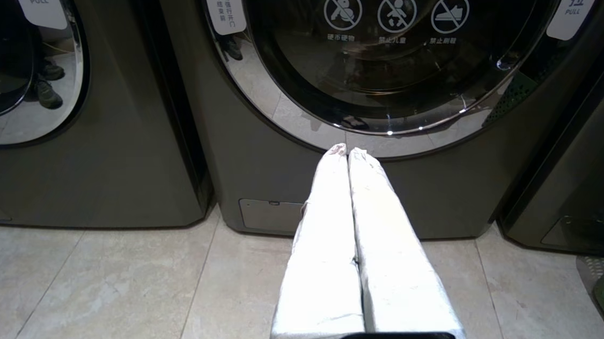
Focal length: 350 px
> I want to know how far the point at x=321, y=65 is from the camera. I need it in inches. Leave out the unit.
21.7
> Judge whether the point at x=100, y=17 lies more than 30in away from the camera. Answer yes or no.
No.
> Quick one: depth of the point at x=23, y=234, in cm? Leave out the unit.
90.5
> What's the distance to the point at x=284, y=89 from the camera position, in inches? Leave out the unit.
22.2
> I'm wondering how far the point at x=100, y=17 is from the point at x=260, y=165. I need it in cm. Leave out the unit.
34.5
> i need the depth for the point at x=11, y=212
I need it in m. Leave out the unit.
0.869
